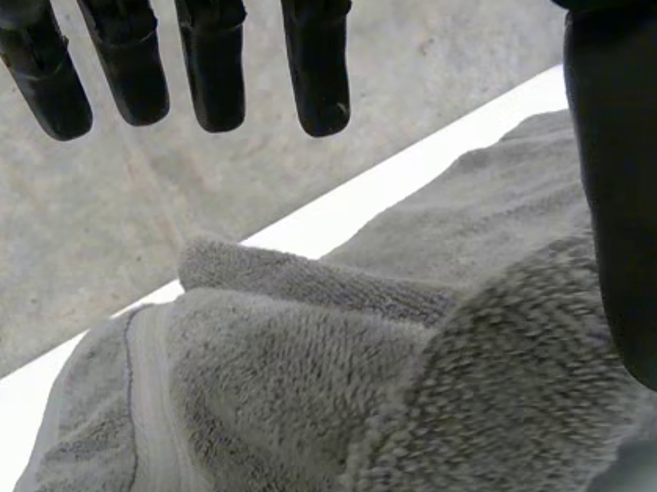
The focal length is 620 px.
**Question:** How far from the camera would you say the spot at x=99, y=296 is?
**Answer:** 62.3 centimeters.

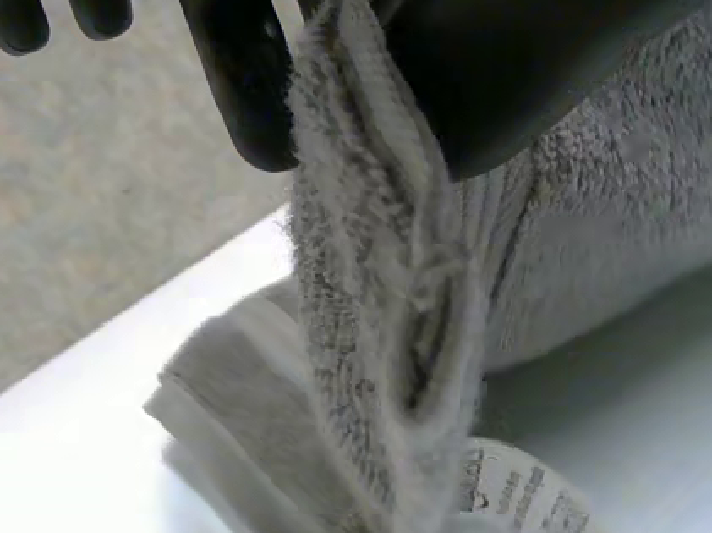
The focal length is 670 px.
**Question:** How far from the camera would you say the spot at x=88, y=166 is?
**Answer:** 61.7 centimeters.

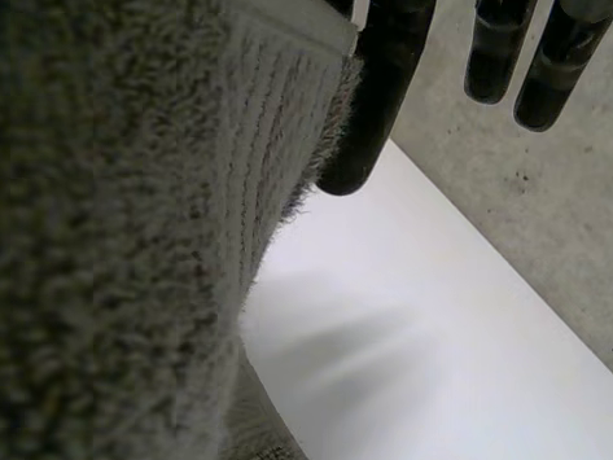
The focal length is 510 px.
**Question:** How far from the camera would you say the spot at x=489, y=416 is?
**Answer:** 37.5 centimeters.

